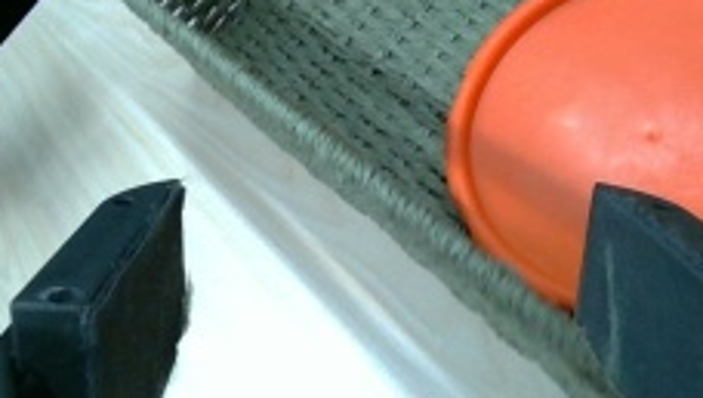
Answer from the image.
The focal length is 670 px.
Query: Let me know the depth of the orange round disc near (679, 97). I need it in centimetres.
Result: 24.7
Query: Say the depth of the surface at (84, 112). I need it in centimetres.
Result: 45.0
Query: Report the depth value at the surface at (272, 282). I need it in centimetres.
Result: 32.0
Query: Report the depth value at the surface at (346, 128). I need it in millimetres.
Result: 332
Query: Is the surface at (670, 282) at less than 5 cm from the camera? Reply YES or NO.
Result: NO.
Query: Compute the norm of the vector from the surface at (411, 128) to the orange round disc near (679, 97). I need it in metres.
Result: 0.113
